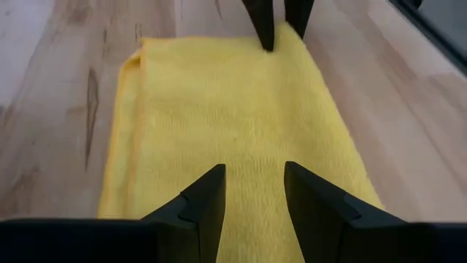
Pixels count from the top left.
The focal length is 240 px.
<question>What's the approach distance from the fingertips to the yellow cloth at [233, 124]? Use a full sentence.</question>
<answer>The fingertips would draw even with the yellow cloth at [233, 124] after a forward move of 0.058m.</answer>
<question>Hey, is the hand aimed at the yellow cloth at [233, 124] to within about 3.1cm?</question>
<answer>Yep.</answer>
